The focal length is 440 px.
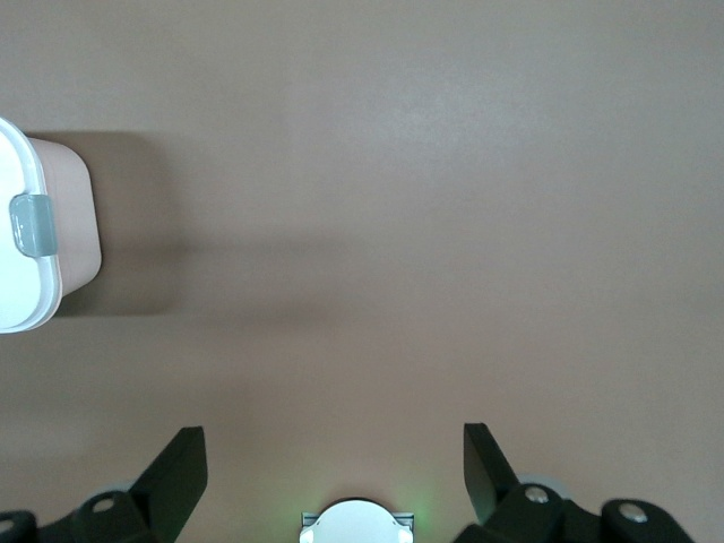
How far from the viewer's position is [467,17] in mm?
553

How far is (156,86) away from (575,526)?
0.644 meters

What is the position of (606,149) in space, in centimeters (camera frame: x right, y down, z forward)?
(33.0, -16.8, 59.2)

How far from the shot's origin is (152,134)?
58.2 cm

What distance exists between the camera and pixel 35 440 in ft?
2.249

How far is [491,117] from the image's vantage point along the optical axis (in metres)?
0.581

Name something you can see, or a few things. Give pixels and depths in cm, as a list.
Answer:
- box [35, 238]: 45.7 cm

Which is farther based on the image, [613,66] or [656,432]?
[656,432]

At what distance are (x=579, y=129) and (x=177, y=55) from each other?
1.771ft

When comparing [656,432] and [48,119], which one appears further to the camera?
[656,432]

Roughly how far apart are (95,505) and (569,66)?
657mm

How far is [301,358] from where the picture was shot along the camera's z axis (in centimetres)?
65.8

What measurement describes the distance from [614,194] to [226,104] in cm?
54.3

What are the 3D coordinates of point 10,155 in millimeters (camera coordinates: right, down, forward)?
(-361, -120, 442)

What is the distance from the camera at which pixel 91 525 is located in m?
0.097

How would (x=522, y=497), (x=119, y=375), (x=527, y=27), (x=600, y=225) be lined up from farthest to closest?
1. (x=119, y=375)
2. (x=600, y=225)
3. (x=527, y=27)
4. (x=522, y=497)

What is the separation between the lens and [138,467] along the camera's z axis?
2.294 feet

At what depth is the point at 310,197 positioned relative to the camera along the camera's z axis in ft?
1.981
